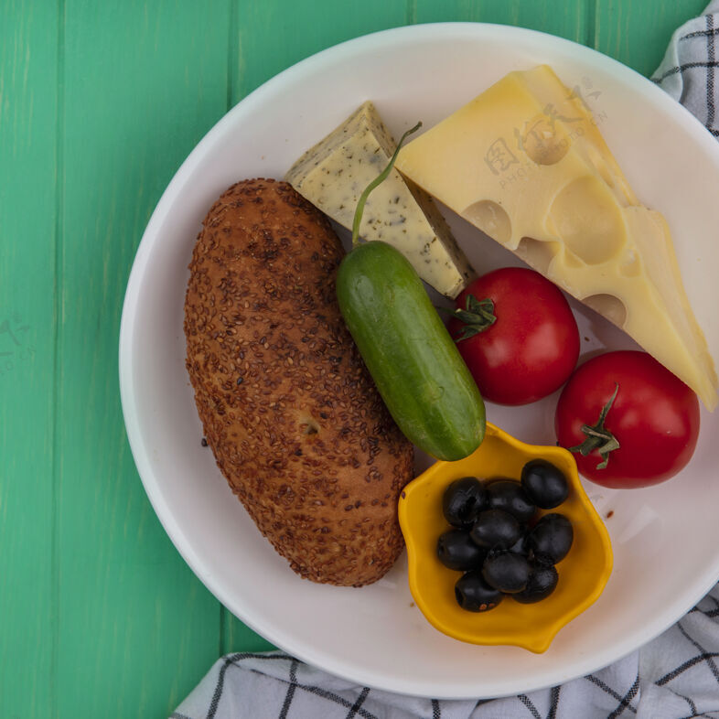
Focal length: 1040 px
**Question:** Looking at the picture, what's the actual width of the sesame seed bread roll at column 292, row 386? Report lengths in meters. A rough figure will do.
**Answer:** 0.07

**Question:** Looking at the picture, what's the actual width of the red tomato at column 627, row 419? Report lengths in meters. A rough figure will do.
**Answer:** 0.06

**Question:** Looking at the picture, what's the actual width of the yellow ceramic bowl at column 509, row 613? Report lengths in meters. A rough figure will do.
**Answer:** 0.09

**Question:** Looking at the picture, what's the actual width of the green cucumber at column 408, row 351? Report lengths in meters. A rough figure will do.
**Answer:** 0.03

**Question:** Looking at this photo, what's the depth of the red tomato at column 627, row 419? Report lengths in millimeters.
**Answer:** 406

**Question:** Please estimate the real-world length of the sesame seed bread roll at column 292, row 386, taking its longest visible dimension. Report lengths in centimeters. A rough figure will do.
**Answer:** 16

